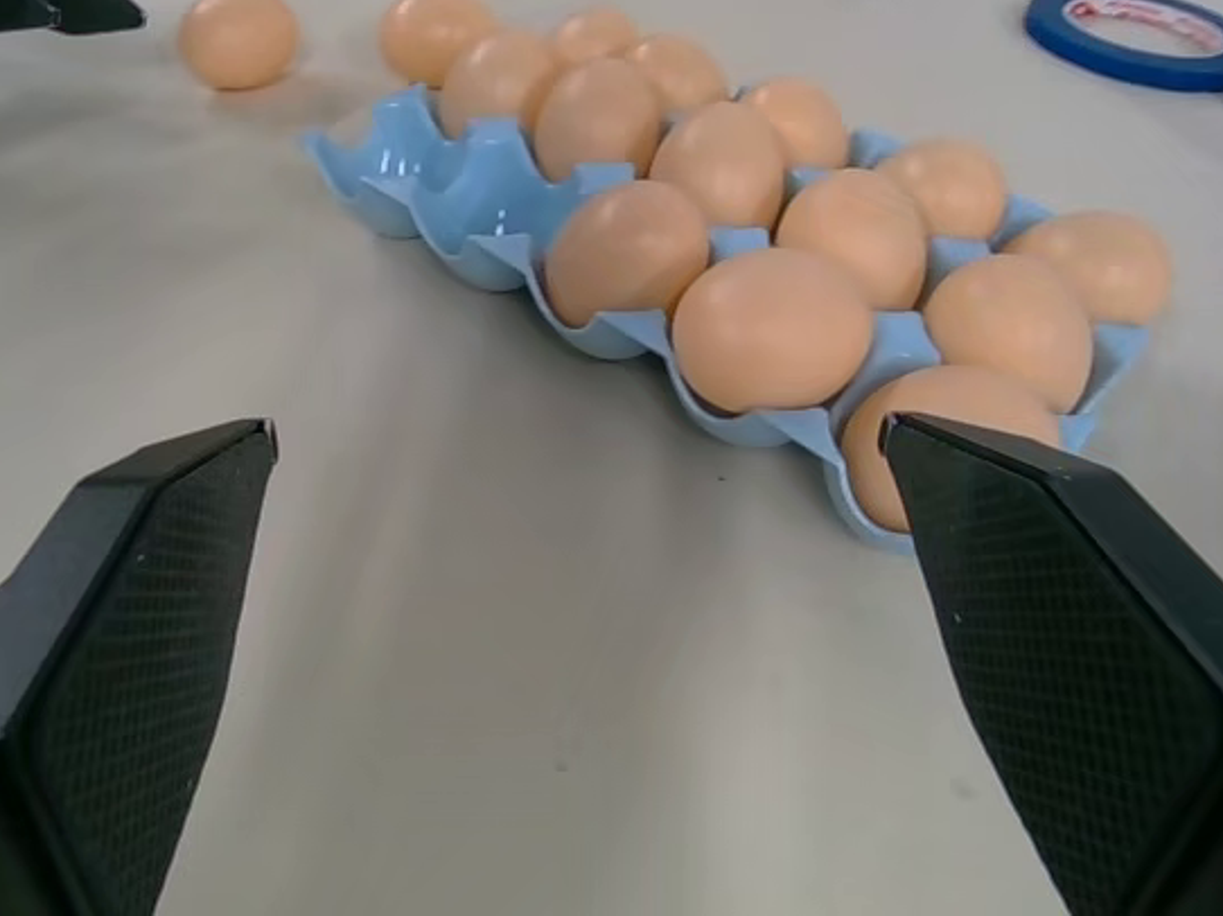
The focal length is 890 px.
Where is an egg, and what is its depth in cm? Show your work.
Position in the image: (775, 323)
Edges: (672, 336), (872, 322)
Apparent size = sqrt((872 - 672)^2 + (336 - 322)^2) = 200 px
Actual size ≈ 4.8 cm
Distance from the camera = focal length * actual size / apparent size = 890 * 4.8 / 200 = 21.4 cm
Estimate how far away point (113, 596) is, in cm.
6.4
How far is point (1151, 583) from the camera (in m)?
0.064
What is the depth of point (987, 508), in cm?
8.2
